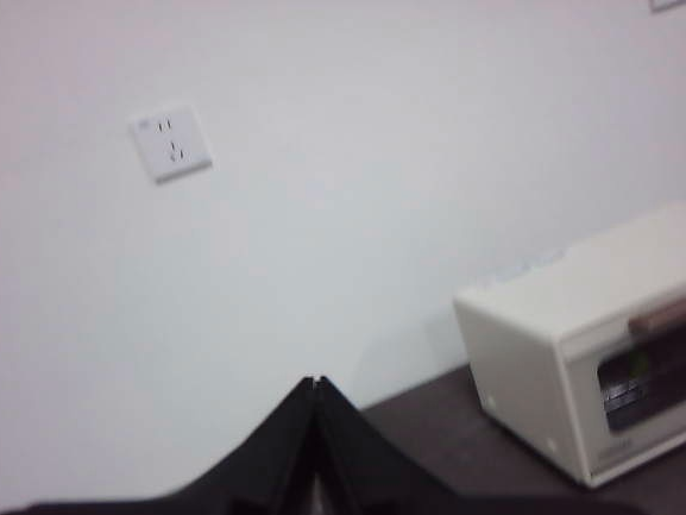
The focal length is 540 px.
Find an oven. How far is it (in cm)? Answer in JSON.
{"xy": [573, 369], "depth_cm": 52.0}
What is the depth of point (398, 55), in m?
0.830
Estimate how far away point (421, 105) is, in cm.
84.9
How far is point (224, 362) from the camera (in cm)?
85.1
